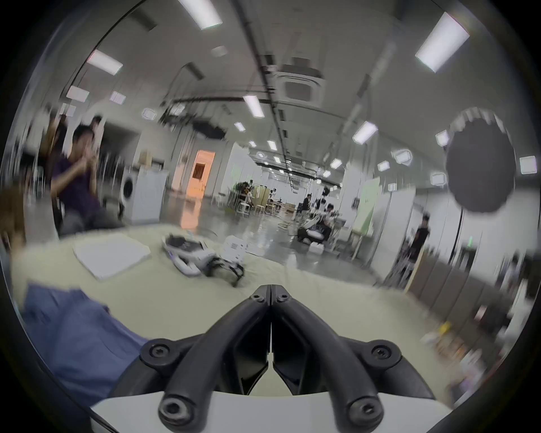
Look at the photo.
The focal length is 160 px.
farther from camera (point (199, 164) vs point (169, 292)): Point (199, 164)
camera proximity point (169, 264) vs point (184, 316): Point (184, 316)
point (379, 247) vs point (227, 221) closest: Point (379, 247)
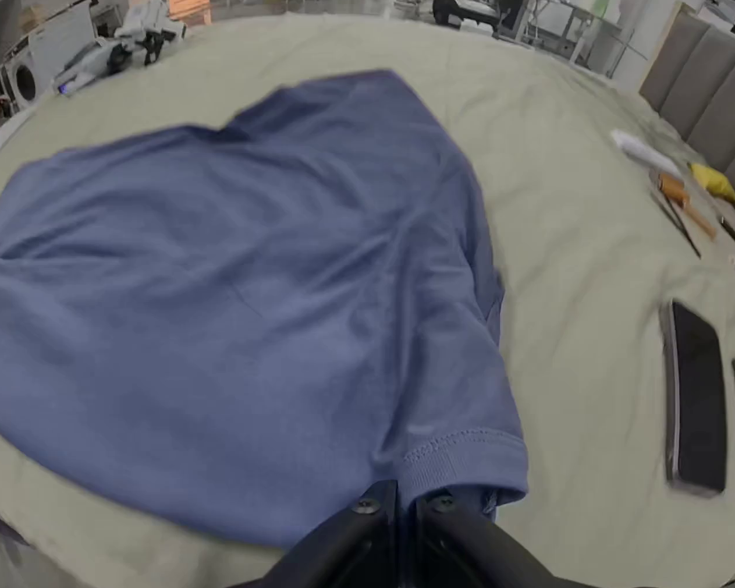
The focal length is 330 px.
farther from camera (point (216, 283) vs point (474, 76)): Point (474, 76)
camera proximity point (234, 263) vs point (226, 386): Point (226, 386)
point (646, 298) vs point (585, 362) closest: Point (585, 362)
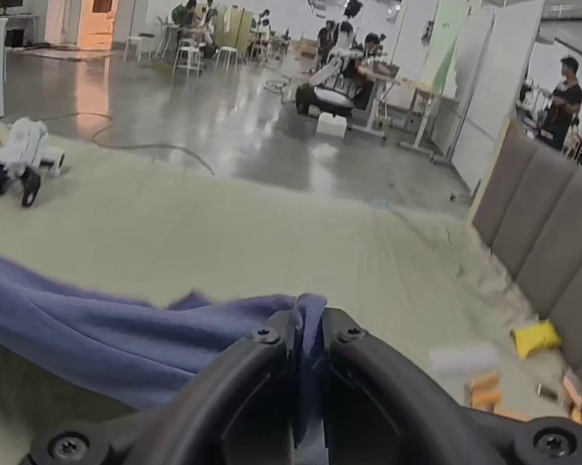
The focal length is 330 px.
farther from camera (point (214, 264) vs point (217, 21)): Point (217, 21)
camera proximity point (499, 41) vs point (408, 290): Point (408, 290)
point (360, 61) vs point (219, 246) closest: Point (219, 246)
